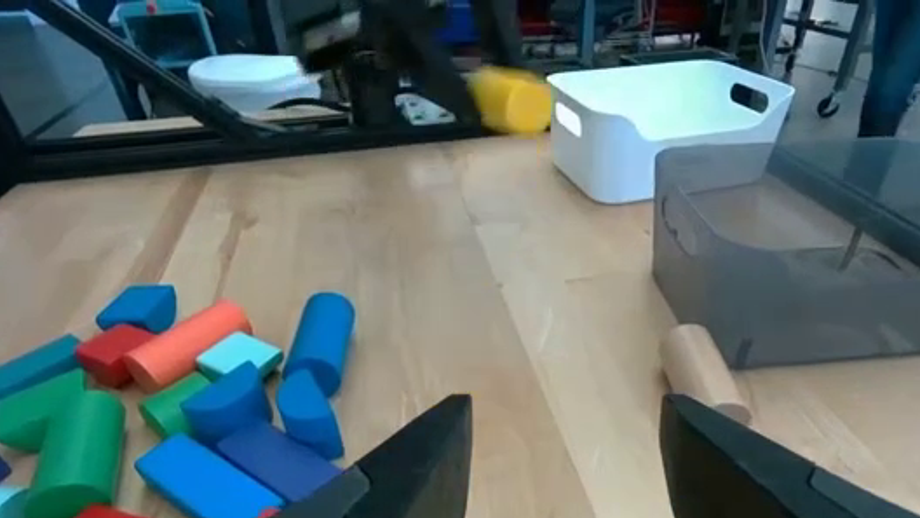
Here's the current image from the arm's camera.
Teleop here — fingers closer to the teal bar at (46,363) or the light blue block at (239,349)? The light blue block.
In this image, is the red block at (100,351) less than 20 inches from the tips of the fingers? Yes.
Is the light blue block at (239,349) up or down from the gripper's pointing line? Down.
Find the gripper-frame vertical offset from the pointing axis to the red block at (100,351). 2.8 inches down.
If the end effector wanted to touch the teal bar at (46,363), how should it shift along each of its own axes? 10.7 inches left, 3.1 inches down, 7.3 inches forward.
